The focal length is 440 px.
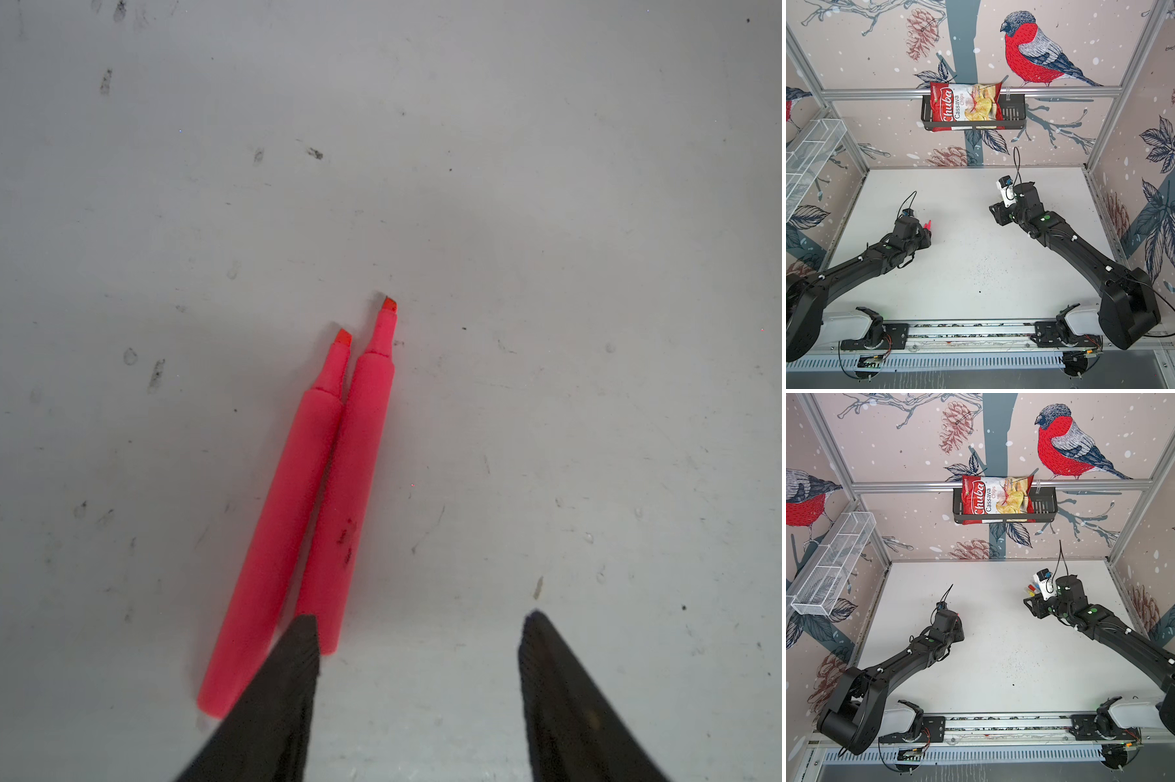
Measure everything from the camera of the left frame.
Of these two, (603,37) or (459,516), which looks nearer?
(459,516)

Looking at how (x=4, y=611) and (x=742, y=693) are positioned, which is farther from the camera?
(x=742, y=693)

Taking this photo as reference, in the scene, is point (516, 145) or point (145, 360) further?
point (516, 145)

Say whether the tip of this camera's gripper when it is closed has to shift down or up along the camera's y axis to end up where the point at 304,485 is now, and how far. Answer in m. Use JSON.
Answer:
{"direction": "up", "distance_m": 0.020}

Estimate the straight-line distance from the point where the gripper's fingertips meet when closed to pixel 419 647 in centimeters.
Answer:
7.0

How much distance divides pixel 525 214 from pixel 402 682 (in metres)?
0.19

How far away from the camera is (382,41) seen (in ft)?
0.71

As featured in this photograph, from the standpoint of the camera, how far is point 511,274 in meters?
0.20

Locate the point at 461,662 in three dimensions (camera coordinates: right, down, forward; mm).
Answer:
(26, 90, 157)

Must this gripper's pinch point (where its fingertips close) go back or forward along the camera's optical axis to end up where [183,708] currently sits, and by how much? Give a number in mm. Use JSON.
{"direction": "forward", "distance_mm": 44}

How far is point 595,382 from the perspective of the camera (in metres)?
0.20

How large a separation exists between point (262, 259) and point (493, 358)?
0.335 ft

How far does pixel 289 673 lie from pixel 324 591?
0.06 metres

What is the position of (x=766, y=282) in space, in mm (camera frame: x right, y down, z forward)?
(212, -57, 234)

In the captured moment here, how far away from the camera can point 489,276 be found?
197mm

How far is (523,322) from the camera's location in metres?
0.20

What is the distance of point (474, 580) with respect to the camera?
16.4cm

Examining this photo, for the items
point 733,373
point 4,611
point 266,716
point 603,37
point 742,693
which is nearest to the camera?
point 266,716

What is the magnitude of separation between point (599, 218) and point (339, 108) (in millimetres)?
138

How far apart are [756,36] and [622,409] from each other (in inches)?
11.90

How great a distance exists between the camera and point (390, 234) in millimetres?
192

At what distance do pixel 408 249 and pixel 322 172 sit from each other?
0.157 feet

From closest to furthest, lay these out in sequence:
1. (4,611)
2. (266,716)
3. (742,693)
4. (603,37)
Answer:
1. (266,716)
2. (4,611)
3. (742,693)
4. (603,37)

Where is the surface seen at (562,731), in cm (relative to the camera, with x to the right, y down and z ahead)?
(2.6, 4.9, 6.7)

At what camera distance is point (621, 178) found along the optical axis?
229 millimetres

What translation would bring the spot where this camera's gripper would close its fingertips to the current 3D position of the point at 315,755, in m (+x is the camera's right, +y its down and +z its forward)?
(-0.028, 0.058, 0.047)

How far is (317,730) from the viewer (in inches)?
5.67
